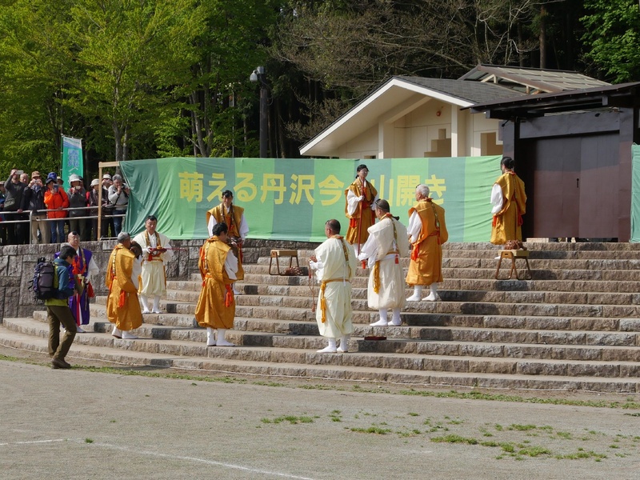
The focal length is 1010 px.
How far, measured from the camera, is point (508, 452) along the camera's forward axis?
8.15m

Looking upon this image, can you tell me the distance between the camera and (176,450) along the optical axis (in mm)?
8008

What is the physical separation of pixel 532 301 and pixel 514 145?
5761 millimetres

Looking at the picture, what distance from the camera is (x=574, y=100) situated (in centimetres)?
1850

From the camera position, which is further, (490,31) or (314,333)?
(490,31)

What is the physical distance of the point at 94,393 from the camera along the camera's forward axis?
11.4 metres

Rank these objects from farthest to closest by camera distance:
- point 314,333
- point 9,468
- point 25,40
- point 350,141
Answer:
1. point 25,40
2. point 350,141
3. point 314,333
4. point 9,468

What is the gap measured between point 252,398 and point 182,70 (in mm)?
22923

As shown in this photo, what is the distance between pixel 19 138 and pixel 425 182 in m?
24.1

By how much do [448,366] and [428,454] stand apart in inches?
195

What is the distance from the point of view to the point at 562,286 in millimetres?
15617

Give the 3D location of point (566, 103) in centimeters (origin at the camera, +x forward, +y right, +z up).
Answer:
(1880, 460, 255)

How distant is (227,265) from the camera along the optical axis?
15008 millimetres

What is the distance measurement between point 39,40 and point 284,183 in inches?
604

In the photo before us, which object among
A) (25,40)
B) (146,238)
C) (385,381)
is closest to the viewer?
(385,381)

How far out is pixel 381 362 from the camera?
1345 cm

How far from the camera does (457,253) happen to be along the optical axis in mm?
18125

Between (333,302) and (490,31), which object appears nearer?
(333,302)

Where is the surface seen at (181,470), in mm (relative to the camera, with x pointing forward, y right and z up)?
(7219, -996, -1657)

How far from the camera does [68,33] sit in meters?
32.3

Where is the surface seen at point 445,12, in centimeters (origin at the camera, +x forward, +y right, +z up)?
(3591, 447, 813)

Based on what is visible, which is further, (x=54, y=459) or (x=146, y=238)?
(x=146, y=238)

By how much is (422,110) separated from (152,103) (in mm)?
10504
